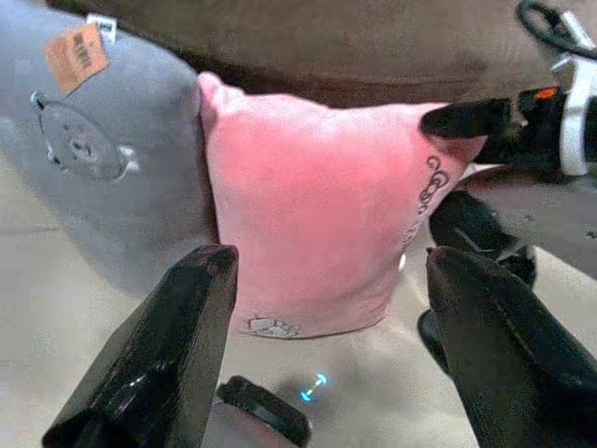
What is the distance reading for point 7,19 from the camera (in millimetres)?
288

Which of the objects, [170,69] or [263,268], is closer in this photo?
[170,69]

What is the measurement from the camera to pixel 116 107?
11.10 inches

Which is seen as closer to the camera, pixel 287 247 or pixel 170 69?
pixel 170 69

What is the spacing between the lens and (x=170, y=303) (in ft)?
0.226

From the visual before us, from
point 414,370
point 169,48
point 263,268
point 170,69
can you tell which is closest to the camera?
point 170,69

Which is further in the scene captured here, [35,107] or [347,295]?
[347,295]

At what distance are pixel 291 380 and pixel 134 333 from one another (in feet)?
1.838

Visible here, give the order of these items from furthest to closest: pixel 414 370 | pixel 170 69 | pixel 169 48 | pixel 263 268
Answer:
pixel 414 370 → pixel 263 268 → pixel 169 48 → pixel 170 69

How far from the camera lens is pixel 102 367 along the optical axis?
2.36 inches

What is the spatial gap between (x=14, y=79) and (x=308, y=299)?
1.148 feet

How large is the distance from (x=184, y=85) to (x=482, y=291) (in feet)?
0.876

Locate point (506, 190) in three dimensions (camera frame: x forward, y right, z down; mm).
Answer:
(354, 190, -33)

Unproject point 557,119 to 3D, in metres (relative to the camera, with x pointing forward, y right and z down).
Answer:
(0.269, 0.181, -0.076)

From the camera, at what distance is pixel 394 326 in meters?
0.634

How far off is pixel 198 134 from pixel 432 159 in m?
0.209

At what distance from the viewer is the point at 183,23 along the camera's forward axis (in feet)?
1.095

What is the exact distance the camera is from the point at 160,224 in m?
0.391

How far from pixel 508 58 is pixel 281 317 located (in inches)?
15.27

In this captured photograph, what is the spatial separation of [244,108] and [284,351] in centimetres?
40.5

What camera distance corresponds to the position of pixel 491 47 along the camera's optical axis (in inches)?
14.42

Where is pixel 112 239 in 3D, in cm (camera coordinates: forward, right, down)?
(40.4, -20.5, 1.4)

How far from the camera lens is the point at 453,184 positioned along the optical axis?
0.374m
